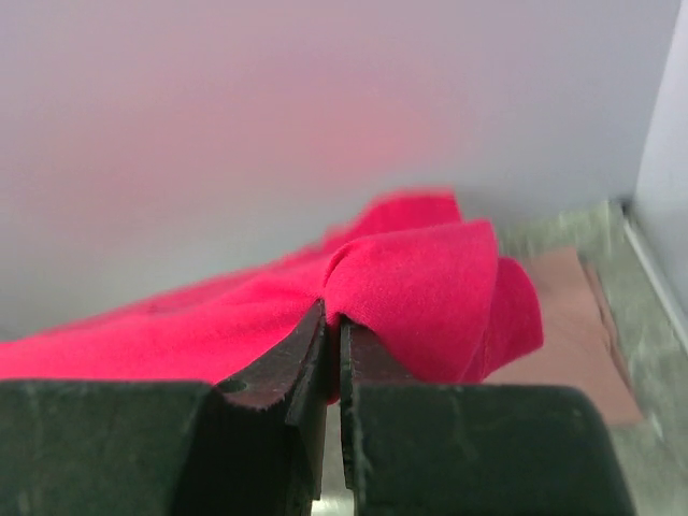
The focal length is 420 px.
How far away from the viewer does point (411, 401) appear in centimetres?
3.3

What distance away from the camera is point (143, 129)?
0.468m

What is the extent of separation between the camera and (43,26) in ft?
1.224

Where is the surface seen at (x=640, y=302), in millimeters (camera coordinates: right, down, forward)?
(359, 59, 523)

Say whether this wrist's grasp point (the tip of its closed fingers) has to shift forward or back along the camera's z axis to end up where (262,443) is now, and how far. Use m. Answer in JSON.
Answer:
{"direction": "back", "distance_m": 0.098}

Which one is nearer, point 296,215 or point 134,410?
point 134,410

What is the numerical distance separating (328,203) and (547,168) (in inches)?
11.62

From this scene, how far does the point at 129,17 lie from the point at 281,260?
401mm

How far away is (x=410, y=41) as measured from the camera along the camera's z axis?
402 millimetres

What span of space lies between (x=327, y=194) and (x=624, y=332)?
412 mm

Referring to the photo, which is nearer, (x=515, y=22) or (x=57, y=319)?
(x=515, y=22)

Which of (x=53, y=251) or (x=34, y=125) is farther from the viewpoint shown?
(x=53, y=251)

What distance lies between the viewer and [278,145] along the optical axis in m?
0.498

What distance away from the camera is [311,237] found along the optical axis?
0.649 meters

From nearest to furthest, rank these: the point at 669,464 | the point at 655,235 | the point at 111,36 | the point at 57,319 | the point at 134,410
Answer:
1. the point at 134,410
2. the point at 111,36
3. the point at 669,464
4. the point at 655,235
5. the point at 57,319

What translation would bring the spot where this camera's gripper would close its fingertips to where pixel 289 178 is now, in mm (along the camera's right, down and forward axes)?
(-75, -117, 395)

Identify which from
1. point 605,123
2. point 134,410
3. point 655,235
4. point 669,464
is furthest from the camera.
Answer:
point 655,235

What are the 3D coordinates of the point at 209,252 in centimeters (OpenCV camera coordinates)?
(-22.7, -0.6, 66.9)

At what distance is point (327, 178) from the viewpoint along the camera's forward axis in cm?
54.8

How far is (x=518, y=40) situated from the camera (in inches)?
16.03

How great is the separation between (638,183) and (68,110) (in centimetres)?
70.7

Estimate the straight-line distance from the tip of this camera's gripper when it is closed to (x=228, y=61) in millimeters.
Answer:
351

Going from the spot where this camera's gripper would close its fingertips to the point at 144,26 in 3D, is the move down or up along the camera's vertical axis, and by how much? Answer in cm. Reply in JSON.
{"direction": "up", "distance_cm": 22.5}

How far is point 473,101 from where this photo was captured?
463 mm

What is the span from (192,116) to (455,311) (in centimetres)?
42.0

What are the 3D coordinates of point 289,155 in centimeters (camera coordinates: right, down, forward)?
(-7.6, -12.2, 51.2)

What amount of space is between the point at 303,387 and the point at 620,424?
52.8cm
